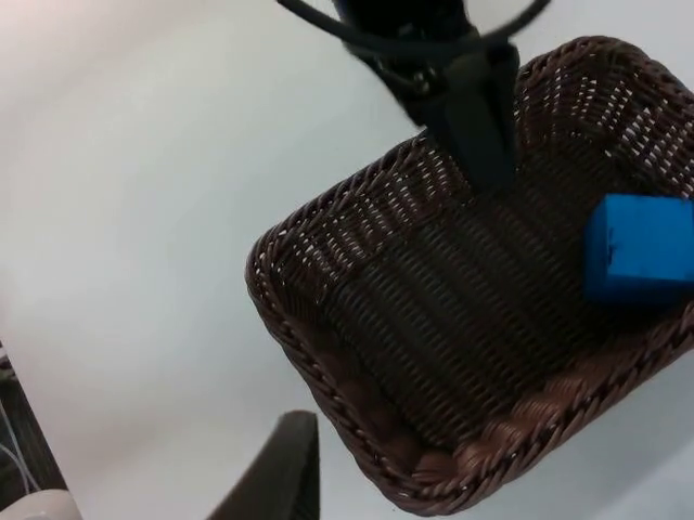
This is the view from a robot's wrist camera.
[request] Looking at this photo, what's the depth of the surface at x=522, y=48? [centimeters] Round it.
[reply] about 52 centimeters
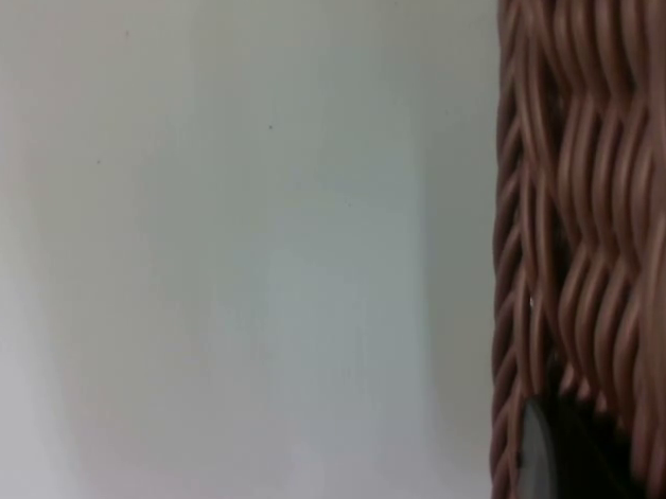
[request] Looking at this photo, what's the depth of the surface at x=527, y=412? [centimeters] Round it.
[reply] about 13 centimeters
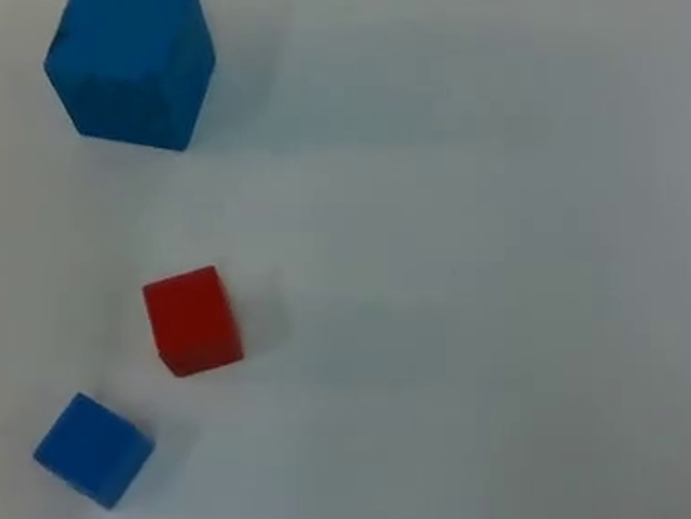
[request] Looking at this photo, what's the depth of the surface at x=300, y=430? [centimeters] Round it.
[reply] about 42 centimeters
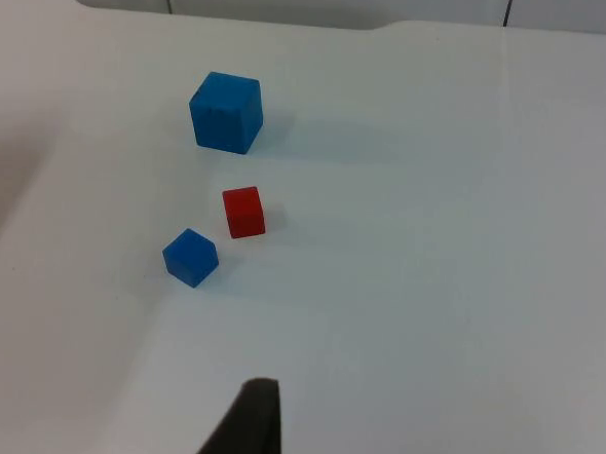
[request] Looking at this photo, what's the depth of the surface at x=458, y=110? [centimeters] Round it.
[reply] about 63 centimeters
